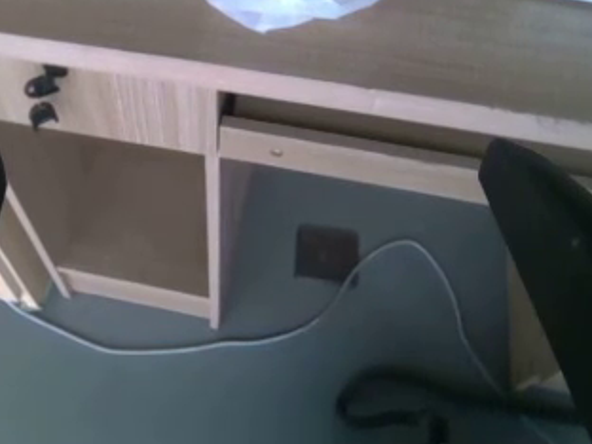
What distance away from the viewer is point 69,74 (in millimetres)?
525

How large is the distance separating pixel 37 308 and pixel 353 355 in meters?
0.560

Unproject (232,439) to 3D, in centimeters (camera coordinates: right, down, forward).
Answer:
(-10.7, 35.4, 104.4)

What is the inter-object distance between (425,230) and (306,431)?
446mm

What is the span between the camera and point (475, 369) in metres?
1.160

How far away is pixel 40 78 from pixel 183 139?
149mm

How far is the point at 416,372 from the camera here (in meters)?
1.141

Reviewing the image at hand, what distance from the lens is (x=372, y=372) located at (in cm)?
113.0

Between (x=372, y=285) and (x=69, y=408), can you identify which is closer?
(x=69, y=408)

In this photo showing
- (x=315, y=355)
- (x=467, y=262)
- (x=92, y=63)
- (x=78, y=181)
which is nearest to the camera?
(x=92, y=63)

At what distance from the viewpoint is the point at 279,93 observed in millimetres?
501

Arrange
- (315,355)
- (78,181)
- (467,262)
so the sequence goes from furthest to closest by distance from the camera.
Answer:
(467,262)
(315,355)
(78,181)

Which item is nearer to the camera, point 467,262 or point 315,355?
point 315,355

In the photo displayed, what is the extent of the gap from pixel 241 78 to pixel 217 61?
0.93 inches

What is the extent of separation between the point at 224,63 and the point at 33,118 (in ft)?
0.623

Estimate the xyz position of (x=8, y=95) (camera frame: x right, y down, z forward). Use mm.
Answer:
(-272, -119, 560)

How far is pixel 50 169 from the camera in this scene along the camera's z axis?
87.5 cm

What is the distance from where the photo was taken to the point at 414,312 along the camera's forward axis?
1.191m

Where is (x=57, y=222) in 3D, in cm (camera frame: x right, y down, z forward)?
(-37.7, 0.4, 95.7)

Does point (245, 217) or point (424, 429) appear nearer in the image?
point (424, 429)

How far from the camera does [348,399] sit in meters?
1.101

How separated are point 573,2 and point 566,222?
0.520 m

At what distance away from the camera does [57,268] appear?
101.0cm
